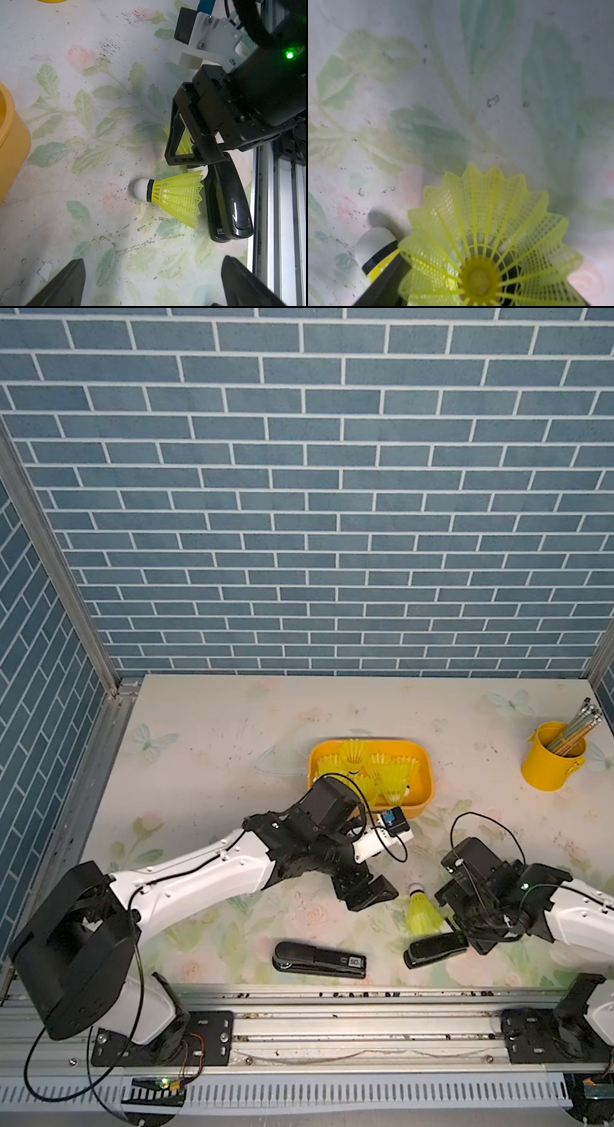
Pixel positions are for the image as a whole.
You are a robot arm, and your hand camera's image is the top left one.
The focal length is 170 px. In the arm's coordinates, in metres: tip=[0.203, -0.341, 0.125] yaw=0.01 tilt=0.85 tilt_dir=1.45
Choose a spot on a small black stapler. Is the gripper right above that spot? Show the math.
Small black stapler: at (228, 201)
Where the gripper would land: (138, 247)
Offset right in the picture ≈ 0.097 m
Offset up in the picture ≈ 0.044 m
Picture right, in the arm's axes = (cos(yaw), sin(yaw)) = (cos(0.01), sin(0.01)) = (1.000, 0.010)
Picture up, in the arm's axes = (-sin(yaw), cos(yaw)) = (-0.010, 1.000)
Move = offset right × picture right + offset up × picture up = 0.097 × (1.000, 0.010) + 0.044 × (-0.010, 1.000) = (0.097, 0.045) m
Target = tip + move = (0.203, -0.341) + (0.097, 0.045) = (0.300, -0.296) m
Length of the move = √(0.097² + 0.045²) = 0.107 m
Lined up (within 0.02 m)? 0.107 ≥ 0.02, so no
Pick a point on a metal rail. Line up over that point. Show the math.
Metal rail: at (284, 212)
Where the gripper would land: (138, 247)
Offset right in the picture ≈ 0.207 m
Offset up in the picture ≈ 0.038 m
Picture right, in the arm's axes = (cos(yaw), sin(yaw)) = (cos(0.01), sin(0.01)) = (1.000, 0.010)
Picture up, in the arm's axes = (-sin(yaw), cos(yaw)) = (-0.010, 1.000)
Move = offset right × picture right + offset up × picture up = 0.207 × (1.000, 0.010) + 0.038 × (-0.010, 1.000) = (0.207, 0.040) m
Target = tip + move = (0.203, -0.341) + (0.207, 0.040) = (0.410, -0.301) m
Length of the move = √(0.207² + 0.040²) = 0.211 m
Lined up before the move (within 0.02 m)? 0.211 ≥ 0.02, so no
